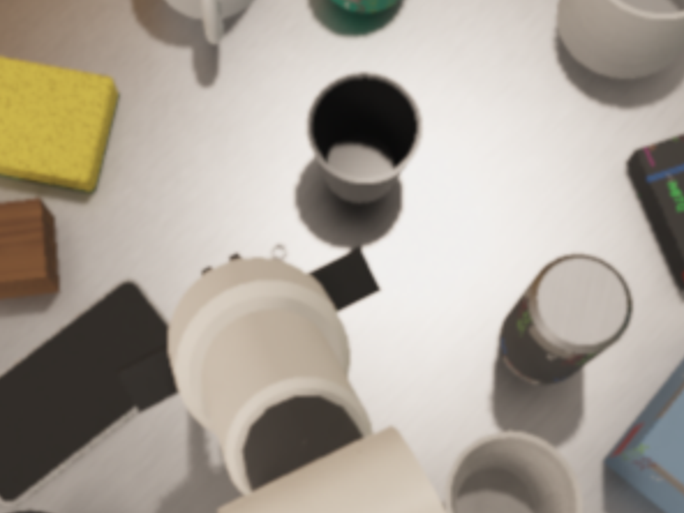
For this image, determine the depth of the cup seen at (514, 500). Answer: Approximately 832 millimetres.
camera to the sponge seen at (24, 121) distance pls Answer: That's 848 millimetres.
How far does the spot at (15, 132) lie from the point of view of this shot? Answer: The camera is 846 millimetres from the spot at (15, 132).
Tell me the distance from the viewpoint to the spot at (440, 387). Answer: 850 millimetres, roughly.
Work out how far the cup seen at (514, 500) is from the spot at (509, 167). Answer: Around 206 millimetres.
